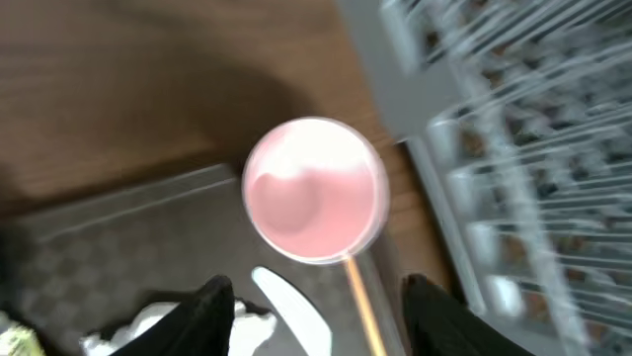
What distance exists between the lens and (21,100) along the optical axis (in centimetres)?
20.9

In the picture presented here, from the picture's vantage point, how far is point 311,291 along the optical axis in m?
0.240

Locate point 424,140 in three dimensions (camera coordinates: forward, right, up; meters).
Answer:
(0.242, 0.080, 0.028)

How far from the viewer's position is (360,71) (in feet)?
0.929

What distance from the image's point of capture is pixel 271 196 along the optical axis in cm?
17.3

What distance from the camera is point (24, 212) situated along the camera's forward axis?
20.1 centimetres

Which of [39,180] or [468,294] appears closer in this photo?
[39,180]

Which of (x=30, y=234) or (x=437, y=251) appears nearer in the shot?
(x=30, y=234)

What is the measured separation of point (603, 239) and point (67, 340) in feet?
1.485

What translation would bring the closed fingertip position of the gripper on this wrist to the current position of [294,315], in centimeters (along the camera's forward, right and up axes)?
(13.5, -1.6, -6.5)

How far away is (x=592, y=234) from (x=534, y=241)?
0.194 m

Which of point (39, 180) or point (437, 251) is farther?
point (437, 251)

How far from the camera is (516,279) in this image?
0.209 meters

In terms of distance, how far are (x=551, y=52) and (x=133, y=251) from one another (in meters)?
0.427

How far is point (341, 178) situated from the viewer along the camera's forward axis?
7.59 inches

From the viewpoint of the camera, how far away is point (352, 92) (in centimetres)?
27.8

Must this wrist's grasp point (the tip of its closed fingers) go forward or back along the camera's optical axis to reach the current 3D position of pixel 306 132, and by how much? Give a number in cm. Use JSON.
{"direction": "forward", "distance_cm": 7.8}

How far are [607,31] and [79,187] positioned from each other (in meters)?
0.531

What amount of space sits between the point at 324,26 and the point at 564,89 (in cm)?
26.3

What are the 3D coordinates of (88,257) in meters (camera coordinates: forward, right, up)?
(0.204, -0.148, -0.051)

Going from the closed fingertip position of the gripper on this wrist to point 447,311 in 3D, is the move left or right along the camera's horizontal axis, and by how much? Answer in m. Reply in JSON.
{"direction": "right", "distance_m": 0.029}

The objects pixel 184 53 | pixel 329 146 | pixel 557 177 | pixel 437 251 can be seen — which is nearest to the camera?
pixel 329 146

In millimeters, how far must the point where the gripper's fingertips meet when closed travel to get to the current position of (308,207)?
100

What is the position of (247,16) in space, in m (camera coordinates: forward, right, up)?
(0.262, -0.058, 0.133)

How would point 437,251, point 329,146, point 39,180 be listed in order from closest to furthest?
point 329,146, point 39,180, point 437,251

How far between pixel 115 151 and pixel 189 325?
198 millimetres

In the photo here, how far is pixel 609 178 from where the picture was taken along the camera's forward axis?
0.329 meters
